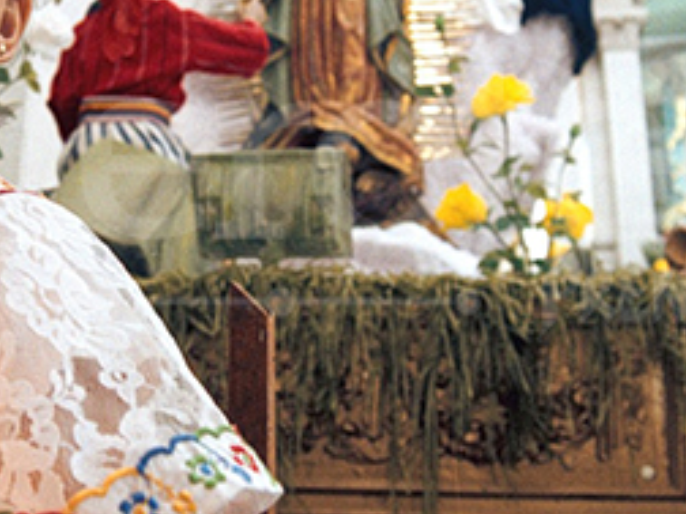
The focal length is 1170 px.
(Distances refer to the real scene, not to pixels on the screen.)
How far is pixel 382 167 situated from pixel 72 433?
2941 millimetres

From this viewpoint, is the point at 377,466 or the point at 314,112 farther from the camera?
the point at 314,112

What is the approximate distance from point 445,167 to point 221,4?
39.1 inches

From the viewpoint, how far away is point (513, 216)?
2381 mm

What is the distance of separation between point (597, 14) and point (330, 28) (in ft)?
25.1

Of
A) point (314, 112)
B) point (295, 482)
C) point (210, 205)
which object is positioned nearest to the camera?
point (295, 482)

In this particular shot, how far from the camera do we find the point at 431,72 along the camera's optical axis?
3941mm

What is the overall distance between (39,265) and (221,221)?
1.45m

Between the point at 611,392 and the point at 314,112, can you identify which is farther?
the point at 314,112

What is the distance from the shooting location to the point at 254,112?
3.81 meters

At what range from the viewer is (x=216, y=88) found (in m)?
3.90

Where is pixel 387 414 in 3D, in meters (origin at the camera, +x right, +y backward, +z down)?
(0.06, -1.73, 0.23)

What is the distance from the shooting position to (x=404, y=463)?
5.61 ft

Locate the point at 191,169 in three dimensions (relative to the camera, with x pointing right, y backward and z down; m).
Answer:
(-0.28, -2.13, -0.16)

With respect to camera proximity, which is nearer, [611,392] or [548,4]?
[611,392]

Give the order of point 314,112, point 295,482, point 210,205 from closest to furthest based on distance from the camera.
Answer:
point 295,482 < point 210,205 < point 314,112

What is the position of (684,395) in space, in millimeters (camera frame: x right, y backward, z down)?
(486, -1772, 197)

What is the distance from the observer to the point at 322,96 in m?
3.64

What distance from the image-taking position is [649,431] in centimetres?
177

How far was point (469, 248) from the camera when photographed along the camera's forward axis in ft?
11.4

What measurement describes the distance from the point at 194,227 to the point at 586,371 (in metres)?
0.71

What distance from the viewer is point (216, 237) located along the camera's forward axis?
6.81ft

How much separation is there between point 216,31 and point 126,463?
79.2 inches
